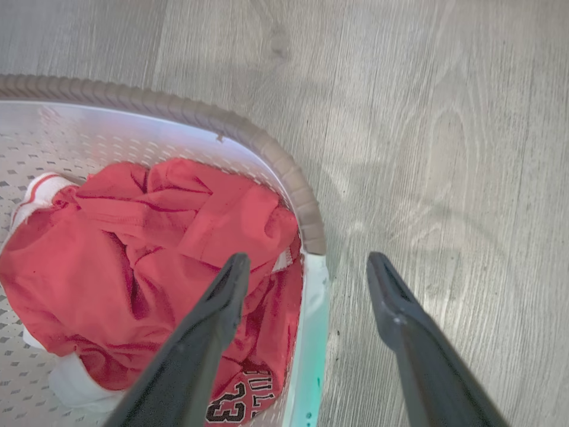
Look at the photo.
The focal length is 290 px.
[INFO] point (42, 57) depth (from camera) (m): 0.334
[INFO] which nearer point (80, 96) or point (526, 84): point (80, 96)
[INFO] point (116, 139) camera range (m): 0.205
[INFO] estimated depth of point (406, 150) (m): 0.273
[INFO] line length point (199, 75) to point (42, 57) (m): 0.191
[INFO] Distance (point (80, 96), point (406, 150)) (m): 0.253
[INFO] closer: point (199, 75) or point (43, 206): point (43, 206)
